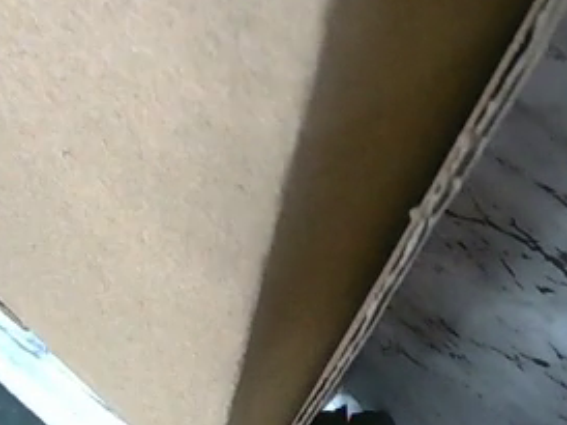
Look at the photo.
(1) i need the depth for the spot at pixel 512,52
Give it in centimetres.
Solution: 7.6 centimetres.
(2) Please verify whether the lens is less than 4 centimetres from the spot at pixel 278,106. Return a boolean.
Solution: False
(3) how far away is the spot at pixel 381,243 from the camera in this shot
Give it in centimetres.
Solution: The depth is 9.5 centimetres.
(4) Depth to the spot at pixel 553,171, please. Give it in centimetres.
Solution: 8.7 centimetres or so.
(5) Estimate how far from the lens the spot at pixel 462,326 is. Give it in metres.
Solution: 0.113 metres.
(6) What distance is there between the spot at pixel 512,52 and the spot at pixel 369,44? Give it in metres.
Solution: Straight line: 0.016 metres.
